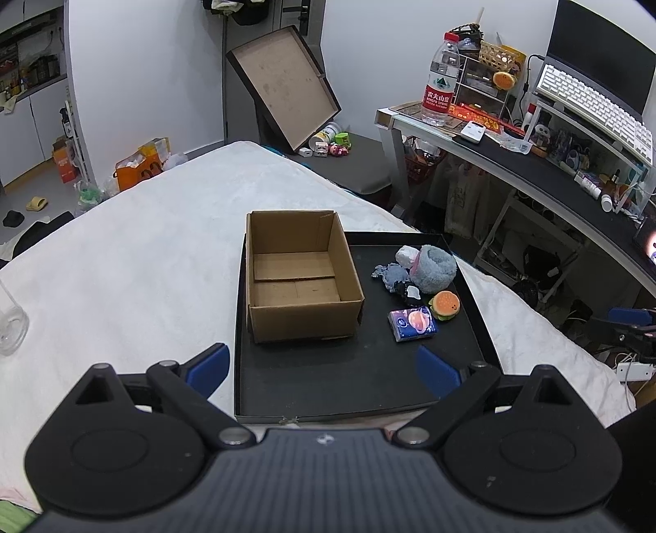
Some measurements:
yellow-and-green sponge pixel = No yellow-and-green sponge visible
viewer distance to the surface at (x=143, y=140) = 136.9 cm
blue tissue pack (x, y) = (x=412, y=325)
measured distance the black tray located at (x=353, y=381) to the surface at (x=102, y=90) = 168.3 cm
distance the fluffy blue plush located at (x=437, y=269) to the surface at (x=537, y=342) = 26.3 cm
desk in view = Yes
